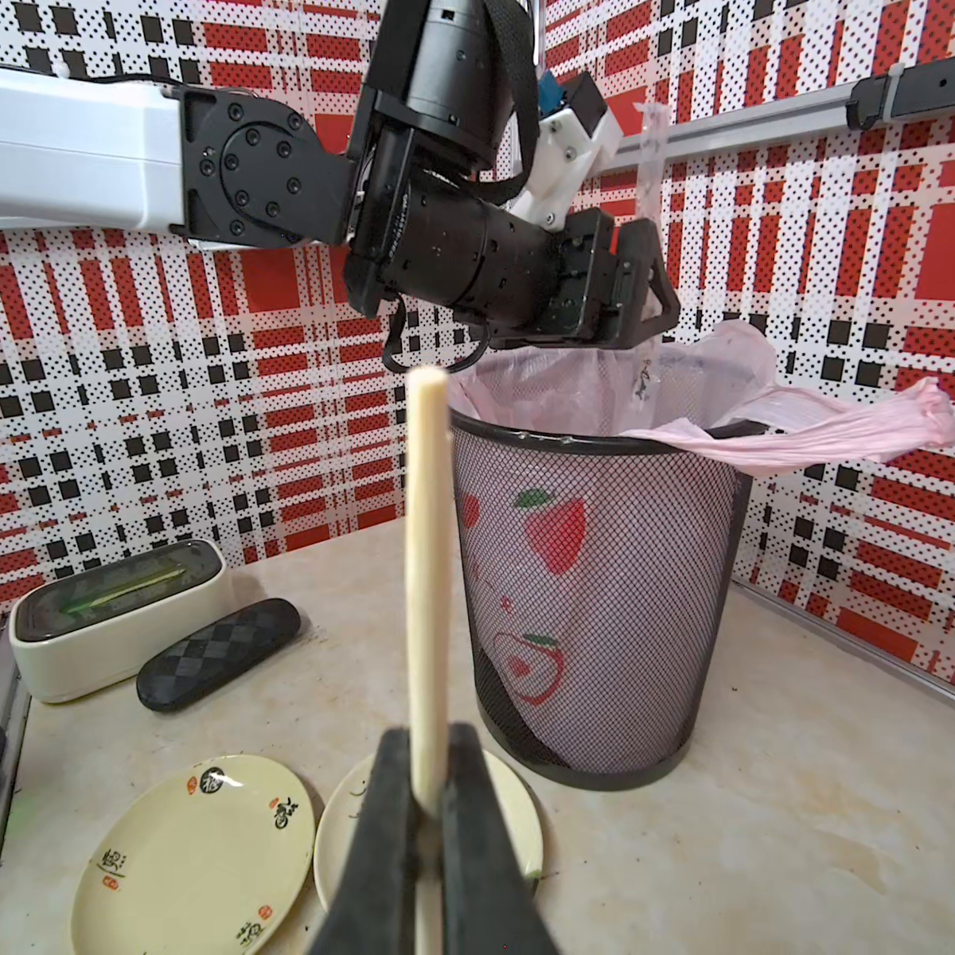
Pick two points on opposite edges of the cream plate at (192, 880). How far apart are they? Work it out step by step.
Actual span: about 15.1 cm
Edge pixels: (94, 855), (310, 855)
Apparent span = 310 - 94 = 216 px
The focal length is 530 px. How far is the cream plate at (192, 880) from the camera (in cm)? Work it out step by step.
Distance = focal length * actual span / apparent span = 530 * 15.1 / 216 = 37.1 cm
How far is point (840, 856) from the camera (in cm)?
35.4
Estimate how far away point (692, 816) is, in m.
0.385
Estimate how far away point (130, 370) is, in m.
0.648
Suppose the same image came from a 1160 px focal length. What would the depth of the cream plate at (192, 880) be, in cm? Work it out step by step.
Distance = focal length * actual span / apparent span = 1160 * 15.1 / 216 = 81.1 cm
